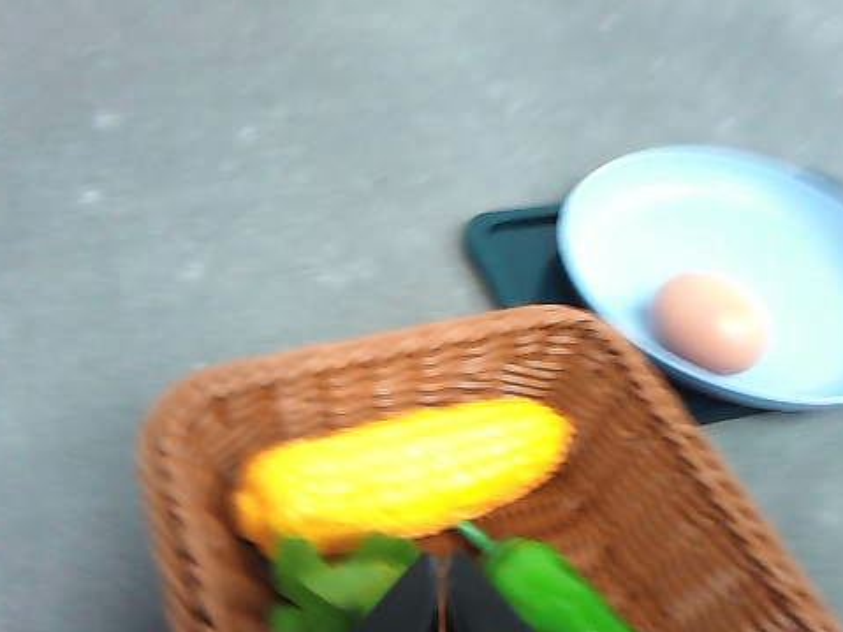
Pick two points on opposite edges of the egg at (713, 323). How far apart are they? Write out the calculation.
Actual span ≈ 6.2 cm
Edge pixels: (660, 288), (761, 356)
Span in pixels = √((761 − 660)² + (356 − 288)²) = 122 px
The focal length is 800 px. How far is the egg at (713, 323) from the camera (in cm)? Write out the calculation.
Depth = focal length × actual span ÷ span in pixels = 800 × 6.2 ÷ 122 = 40.7 cm
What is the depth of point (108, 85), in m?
0.516
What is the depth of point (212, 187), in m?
0.465
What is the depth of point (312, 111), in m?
0.531
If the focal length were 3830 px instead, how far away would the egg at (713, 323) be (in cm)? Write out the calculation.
Depth = focal length × actual span ÷ span in pixels = 3830 × 6.2 ÷ 122 = 194.6 cm
